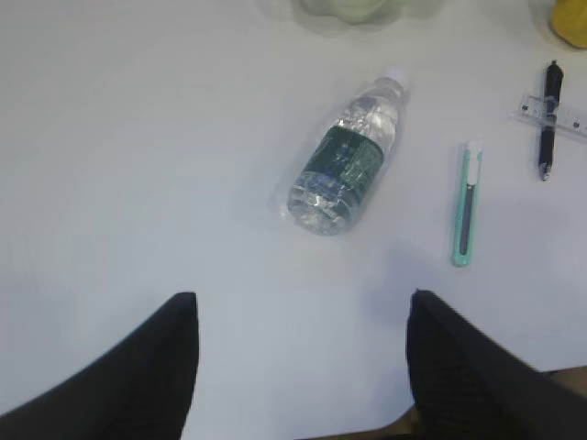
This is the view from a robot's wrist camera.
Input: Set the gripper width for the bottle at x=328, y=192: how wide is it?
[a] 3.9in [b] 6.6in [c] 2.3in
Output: [c] 2.3in
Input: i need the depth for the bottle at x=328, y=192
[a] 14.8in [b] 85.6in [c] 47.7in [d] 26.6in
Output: [a] 14.8in
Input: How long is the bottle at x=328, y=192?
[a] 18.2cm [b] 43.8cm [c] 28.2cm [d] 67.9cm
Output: [a] 18.2cm
